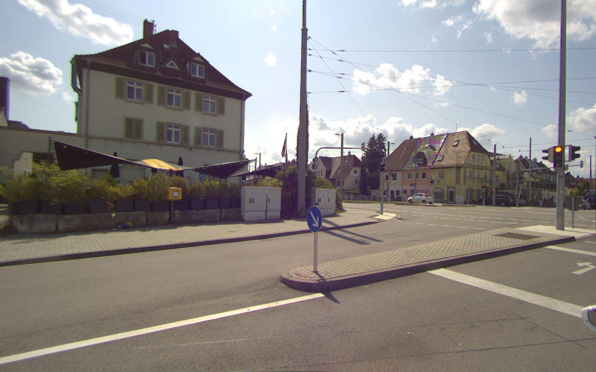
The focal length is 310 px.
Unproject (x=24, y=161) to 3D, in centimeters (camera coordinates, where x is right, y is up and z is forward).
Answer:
(-2738, 251, 3030)

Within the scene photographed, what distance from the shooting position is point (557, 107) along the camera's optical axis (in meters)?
12.0

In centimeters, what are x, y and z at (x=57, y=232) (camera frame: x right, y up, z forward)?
(-738, -131, 930)

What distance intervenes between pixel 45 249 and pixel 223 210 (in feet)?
23.3

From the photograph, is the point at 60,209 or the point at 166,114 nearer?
the point at 60,209

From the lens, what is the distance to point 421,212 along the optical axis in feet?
64.6

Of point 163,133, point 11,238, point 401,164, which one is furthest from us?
point 401,164

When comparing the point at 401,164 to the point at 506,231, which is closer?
the point at 506,231

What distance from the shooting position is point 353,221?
44.5 feet

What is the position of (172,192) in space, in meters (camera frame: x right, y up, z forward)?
(-4.95, -0.14, 11.82)

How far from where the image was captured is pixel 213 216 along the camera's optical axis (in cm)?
1326

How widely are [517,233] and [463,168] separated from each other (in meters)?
47.9

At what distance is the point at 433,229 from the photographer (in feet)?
36.1

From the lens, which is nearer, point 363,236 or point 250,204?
point 363,236

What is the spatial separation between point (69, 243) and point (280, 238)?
218 inches

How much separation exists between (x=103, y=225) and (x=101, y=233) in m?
1.53

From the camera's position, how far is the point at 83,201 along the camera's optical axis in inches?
461

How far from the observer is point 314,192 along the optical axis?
1700 cm

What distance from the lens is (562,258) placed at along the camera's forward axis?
669 cm

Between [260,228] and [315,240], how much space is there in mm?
2761

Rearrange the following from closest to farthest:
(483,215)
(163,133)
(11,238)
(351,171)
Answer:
(11,238), (483,215), (163,133), (351,171)

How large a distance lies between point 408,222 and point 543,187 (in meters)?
59.7

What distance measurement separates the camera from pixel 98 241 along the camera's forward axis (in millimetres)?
7930
